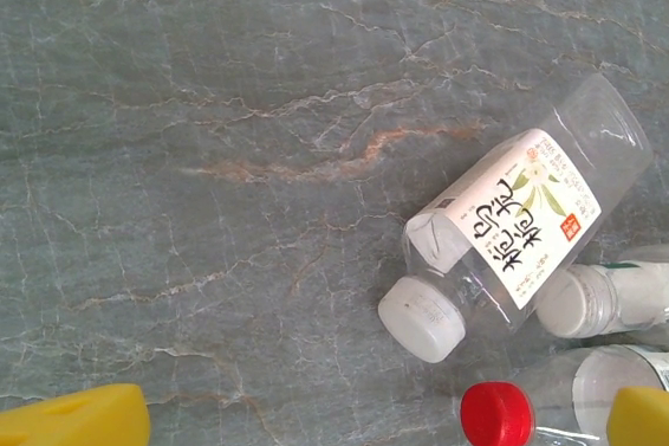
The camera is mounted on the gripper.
**Question:** If this photo were printed as a transparency, would the red cap at x=495, y=418 appear on the right or left when viewed face-down?
[A] left
[B] right
**Answer:** [A] left

**Question:** If the robot grabbed at the view's centre and missed the red cap at x=495, y=418, which way should the next attempt move, right or left?
[A] left
[B] right
**Answer:** [B] right

